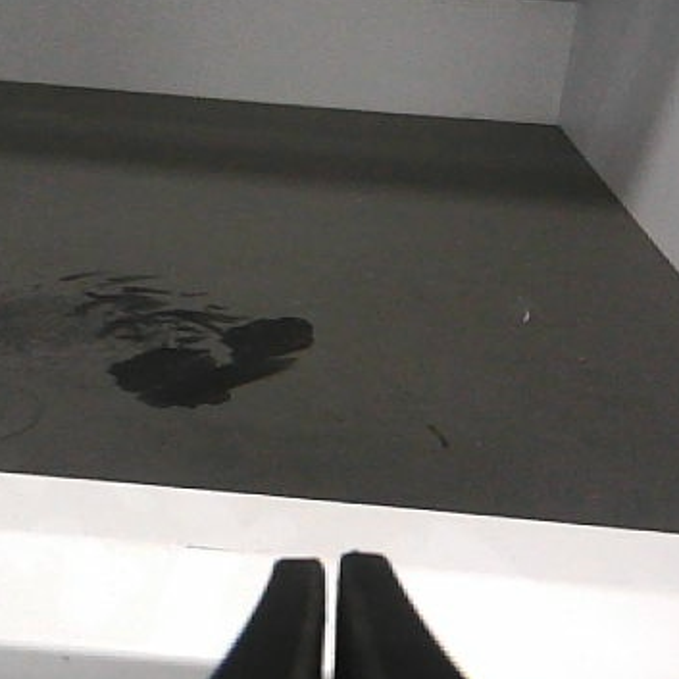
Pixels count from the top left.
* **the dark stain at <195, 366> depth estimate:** 39 centimetres
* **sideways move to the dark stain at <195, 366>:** Left 5 centimetres
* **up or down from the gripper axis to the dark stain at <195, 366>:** Down
